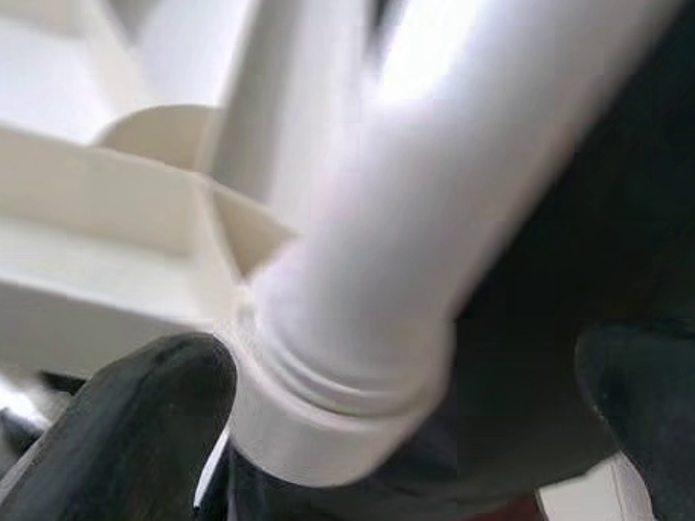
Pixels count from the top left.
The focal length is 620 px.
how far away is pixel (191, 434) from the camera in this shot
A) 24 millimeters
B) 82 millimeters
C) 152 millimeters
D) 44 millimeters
B
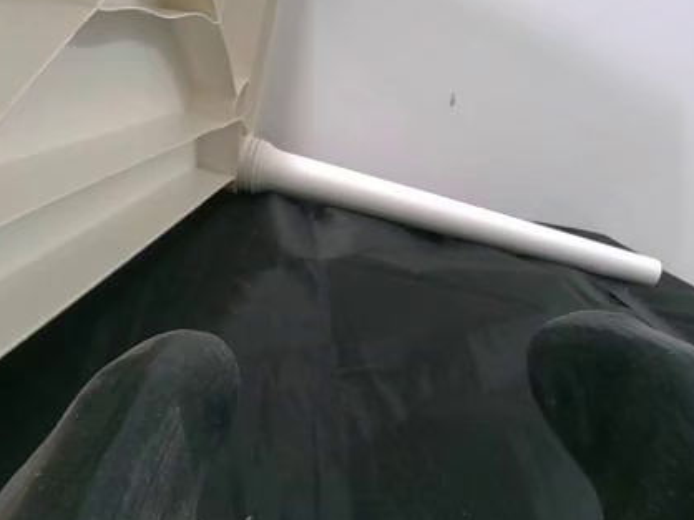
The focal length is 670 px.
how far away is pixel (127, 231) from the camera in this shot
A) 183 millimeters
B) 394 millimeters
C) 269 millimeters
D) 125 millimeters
B
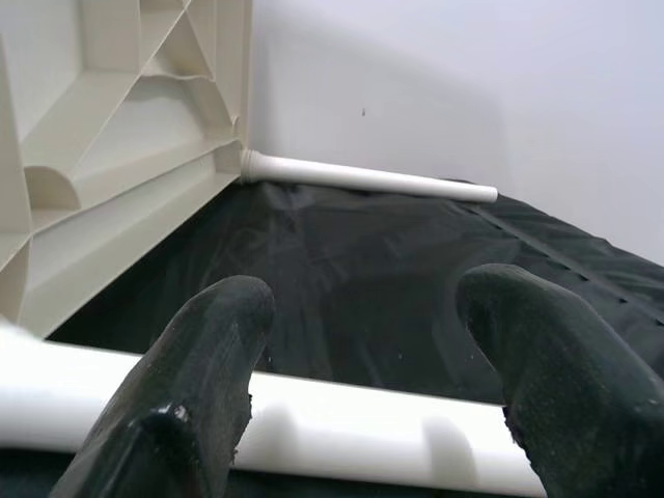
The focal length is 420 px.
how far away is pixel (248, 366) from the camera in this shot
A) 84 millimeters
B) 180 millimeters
A
